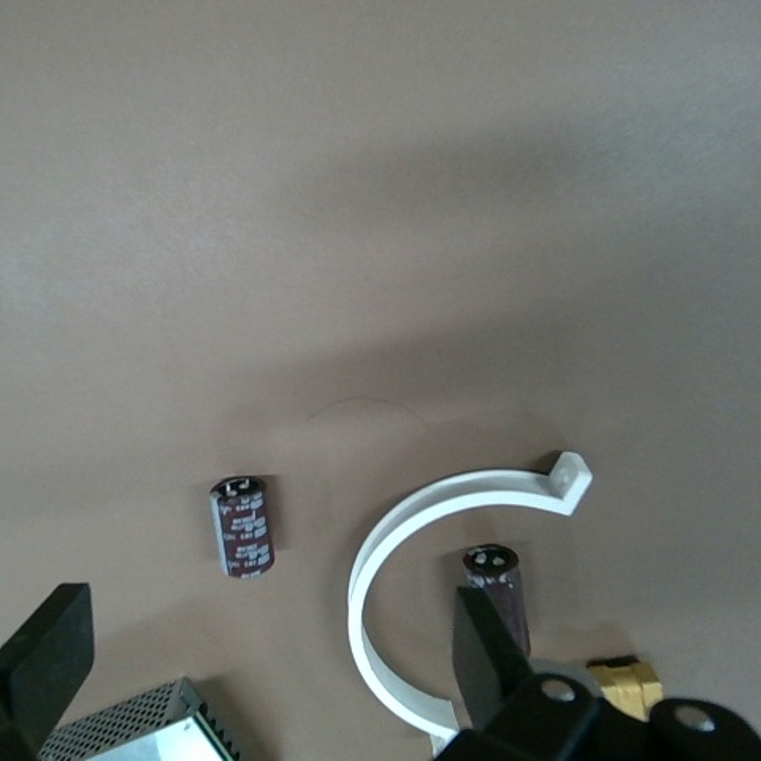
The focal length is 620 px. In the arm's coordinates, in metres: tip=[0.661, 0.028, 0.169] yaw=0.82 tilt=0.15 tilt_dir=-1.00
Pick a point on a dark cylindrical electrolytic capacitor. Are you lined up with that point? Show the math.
Dark cylindrical electrolytic capacitor: at (240, 527)
Going straight down, the gripper lands at: (303, 427)
Gap right in the picture ≈ -0.032 m
Gap up in the picture ≈ -0.045 m
Picture right, in the arm's axes = (cos(yaw), sin(yaw)) = (cos(0.82), sin(0.82)) = (0.682, 0.731)
Picture up, in the arm's axes = (-sin(yaw), cos(yaw)) = (-0.731, 0.682)
Move = gap right · picture right + gap up · picture up = -0.032 · (0.682, 0.731) + (-0.045) · (-0.731, 0.682) = (0.011, -0.054) m
Target = tip + move = (0.661, 0.028) + (0.011, -0.054) = (0.672, -0.026) m
Distance to move = √(0.011² + (-0.054)²) = 0.055 m
Lined up (within 0.02 m)? 0.055 ≥ 0.02, so no
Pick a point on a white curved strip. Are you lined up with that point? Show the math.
White curved strip: at (554, 492)
Going straight down, the gripper lands at: (303, 427)
Gap right in the picture ≈ 0.129 m
Gap up in the picture ≈ -0.031 m
Picture right, in the arm's axes = (cos(yaw), sin(yaw)) = (cos(0.82), sin(0.82)) = (0.682, 0.731)
Picture up, in the arm's axes = (-sin(yaw), cos(yaw)) = (-0.731, 0.682)
Move = gap right · picture right + gap up · picture up = 0.129 · (0.682, 0.731) + (-0.031) · (-0.731, 0.682) = (0.111, 0.073) m
Target = tip + move = (0.661, 0.028) + (0.111, 0.073) = (0.772, 0.101) m
Distance to move = √(0.111² + 0.073²) = 0.133 m
Lined up (within 0.02 m)? 0.133 ≥ 0.02, so no
